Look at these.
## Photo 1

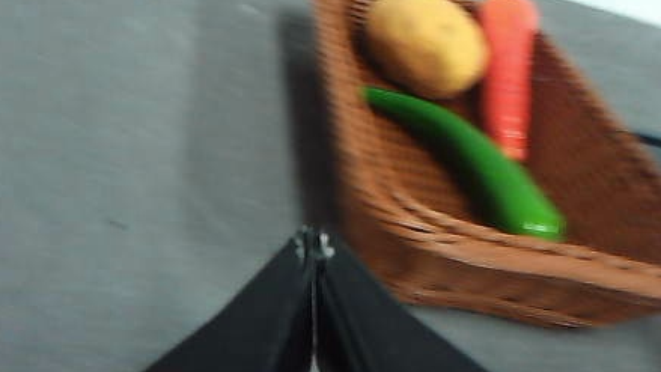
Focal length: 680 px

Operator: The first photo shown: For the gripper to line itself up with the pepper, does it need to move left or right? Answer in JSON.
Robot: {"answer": "right"}
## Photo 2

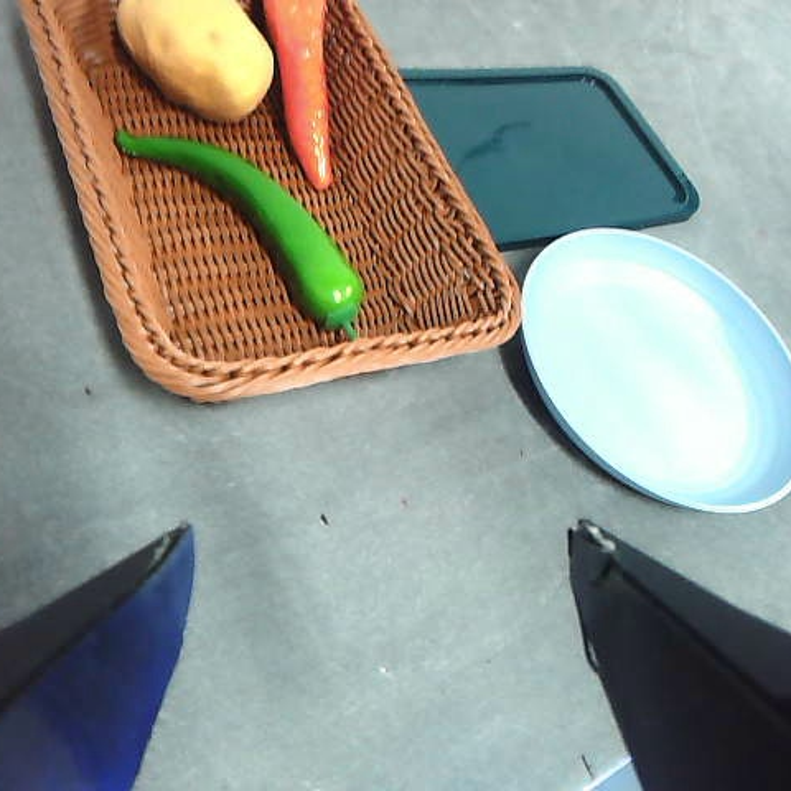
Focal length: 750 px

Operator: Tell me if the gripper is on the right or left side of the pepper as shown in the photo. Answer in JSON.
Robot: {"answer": "right"}
